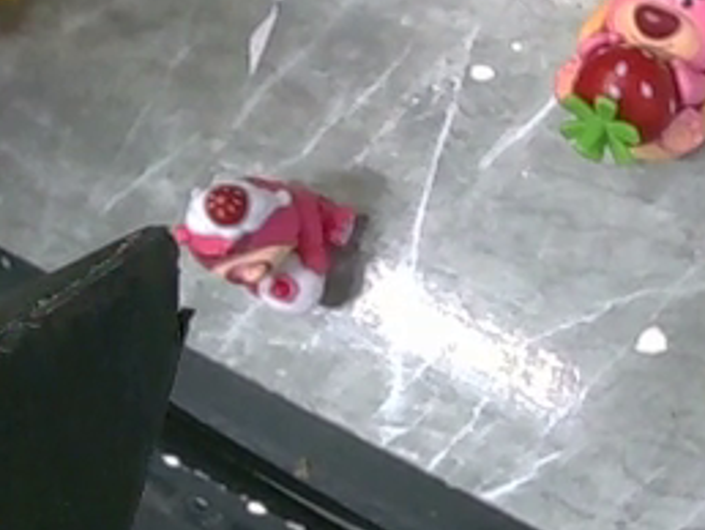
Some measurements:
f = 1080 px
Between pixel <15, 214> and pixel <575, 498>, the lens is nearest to pixel <575, 498>.
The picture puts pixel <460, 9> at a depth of 366 millimeters.
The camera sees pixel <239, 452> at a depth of 412 millimeters.
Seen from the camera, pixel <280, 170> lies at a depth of 398 millimeters.
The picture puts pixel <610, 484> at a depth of 351 millimeters.
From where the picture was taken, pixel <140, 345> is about 141 millimeters away.
